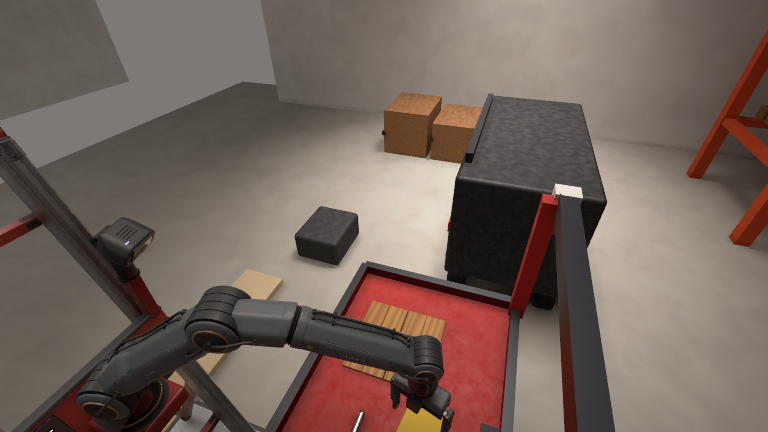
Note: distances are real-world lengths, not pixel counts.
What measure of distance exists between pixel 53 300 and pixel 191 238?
2.997 ft

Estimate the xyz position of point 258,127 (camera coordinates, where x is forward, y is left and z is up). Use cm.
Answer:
(478.6, 170.0, 119.9)

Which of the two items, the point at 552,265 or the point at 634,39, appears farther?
the point at 634,39

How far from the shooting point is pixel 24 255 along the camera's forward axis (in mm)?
2746

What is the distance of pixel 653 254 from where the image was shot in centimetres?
269.1

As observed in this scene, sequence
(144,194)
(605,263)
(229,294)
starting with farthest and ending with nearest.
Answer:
(144,194), (605,263), (229,294)

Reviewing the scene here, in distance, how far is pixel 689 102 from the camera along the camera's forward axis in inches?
151.41

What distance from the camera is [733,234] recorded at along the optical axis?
280.0cm

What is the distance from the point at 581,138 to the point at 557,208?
4.938 feet

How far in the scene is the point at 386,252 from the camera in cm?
273.6

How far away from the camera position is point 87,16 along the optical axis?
584.2 centimetres

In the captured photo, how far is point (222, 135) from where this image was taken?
4.580 metres

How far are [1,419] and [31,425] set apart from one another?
1.587 m

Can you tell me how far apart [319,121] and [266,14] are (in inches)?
64.80

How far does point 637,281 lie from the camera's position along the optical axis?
97.25 inches

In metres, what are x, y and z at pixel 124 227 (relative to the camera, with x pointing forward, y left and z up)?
(0.861, 0.632, -0.028)

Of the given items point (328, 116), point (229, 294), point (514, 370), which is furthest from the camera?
point (328, 116)

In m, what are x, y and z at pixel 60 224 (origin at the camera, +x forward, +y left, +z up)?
(0.873, 0.799, -0.021)

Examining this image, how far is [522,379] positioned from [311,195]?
2344mm

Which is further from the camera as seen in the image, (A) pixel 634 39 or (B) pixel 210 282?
(A) pixel 634 39

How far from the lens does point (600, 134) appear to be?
4.323 meters

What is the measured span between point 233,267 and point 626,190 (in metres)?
3.614

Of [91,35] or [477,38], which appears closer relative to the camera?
[477,38]
